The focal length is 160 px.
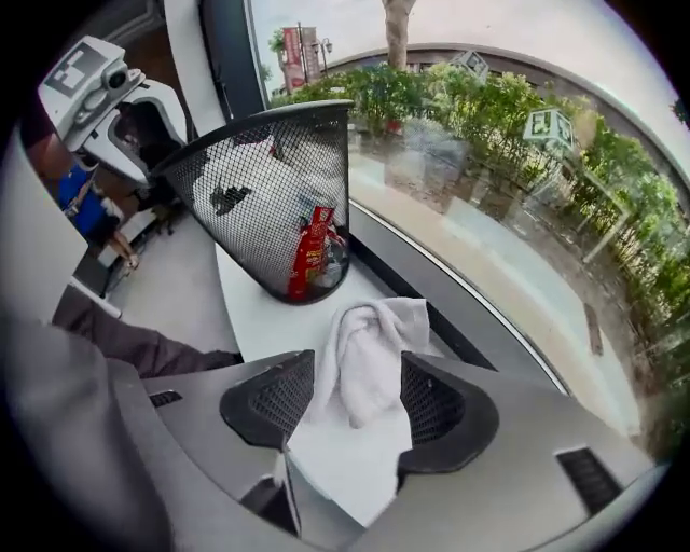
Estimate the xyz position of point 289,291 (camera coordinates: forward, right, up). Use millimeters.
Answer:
(250, -96, -30)

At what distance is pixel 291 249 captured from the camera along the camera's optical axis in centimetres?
20.1

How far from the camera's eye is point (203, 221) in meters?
0.146

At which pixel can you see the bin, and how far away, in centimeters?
(271, 184), 14.6 centimeters

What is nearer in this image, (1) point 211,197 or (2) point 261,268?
(1) point 211,197

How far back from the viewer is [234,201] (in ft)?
0.464

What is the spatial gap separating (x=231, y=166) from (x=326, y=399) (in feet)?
0.930

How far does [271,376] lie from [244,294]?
0.289 m

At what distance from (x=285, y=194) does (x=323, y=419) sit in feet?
0.927

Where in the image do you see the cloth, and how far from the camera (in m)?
(367,346), 0.207 m

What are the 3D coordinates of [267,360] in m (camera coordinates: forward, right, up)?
(0.083, -0.048, -0.052)

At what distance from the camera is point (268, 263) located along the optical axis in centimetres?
20.7

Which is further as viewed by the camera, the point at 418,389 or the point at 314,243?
the point at 314,243

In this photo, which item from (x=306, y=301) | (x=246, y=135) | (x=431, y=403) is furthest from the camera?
(x=306, y=301)

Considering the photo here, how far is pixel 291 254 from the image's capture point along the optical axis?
0.206 meters

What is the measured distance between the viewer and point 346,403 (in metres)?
0.170

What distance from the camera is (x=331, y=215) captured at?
0.660ft

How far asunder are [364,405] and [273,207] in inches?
10.06

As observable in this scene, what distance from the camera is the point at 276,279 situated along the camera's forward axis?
231mm
